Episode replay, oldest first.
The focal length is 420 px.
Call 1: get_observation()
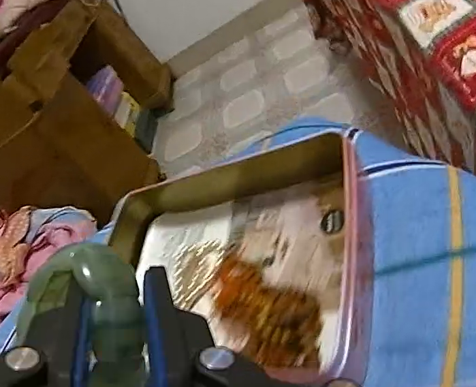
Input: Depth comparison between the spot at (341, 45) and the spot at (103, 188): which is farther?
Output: the spot at (341, 45)
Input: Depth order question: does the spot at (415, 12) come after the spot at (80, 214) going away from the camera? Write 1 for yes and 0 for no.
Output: 0
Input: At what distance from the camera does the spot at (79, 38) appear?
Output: 57.3 inches
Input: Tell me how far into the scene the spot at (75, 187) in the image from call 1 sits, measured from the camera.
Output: 47.0 inches
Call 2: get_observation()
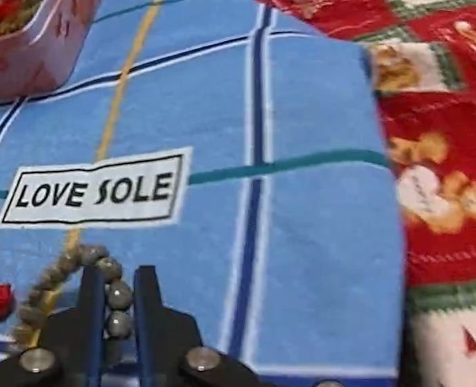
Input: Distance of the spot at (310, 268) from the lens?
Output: 5.4 inches
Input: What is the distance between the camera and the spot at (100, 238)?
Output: 6.4 inches
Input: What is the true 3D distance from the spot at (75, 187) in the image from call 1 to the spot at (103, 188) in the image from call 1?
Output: 3.5 inches
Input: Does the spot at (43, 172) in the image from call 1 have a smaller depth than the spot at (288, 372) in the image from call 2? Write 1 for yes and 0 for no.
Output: 0
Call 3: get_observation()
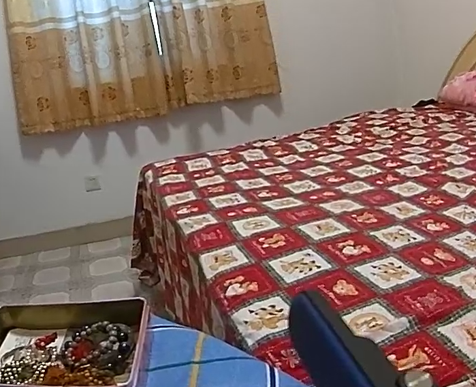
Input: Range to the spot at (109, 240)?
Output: 89.9 inches
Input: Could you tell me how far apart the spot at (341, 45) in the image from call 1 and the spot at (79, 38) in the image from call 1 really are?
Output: 39.2 inches
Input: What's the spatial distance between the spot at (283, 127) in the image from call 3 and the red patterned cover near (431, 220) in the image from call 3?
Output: 73.5 inches
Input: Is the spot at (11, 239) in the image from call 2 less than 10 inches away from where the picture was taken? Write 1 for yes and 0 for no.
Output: 1
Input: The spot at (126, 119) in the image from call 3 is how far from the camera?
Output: 84.2 inches
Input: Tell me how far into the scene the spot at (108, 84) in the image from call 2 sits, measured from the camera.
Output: 8.7 inches
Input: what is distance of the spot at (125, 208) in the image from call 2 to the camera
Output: 6.7 inches
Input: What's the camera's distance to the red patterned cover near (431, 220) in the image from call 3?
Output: 28.7 inches
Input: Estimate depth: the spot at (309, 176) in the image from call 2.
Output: 6.0 inches
